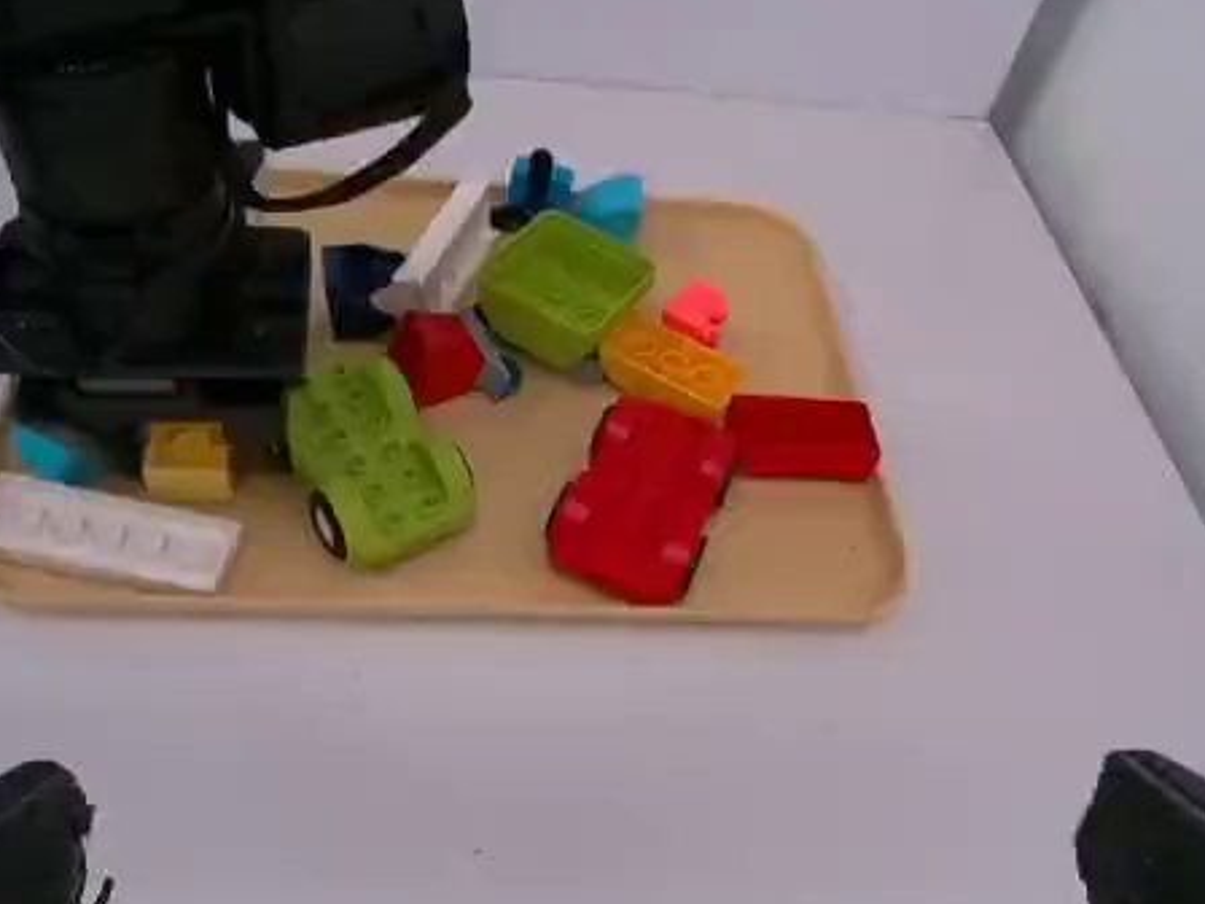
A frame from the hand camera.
is the green car at (394, 482) less than 3.1 in across
Yep
Compared to the small yellow block at (184, 469), is the green car at (394, 482) more to the left or to the right in this photo?
Right
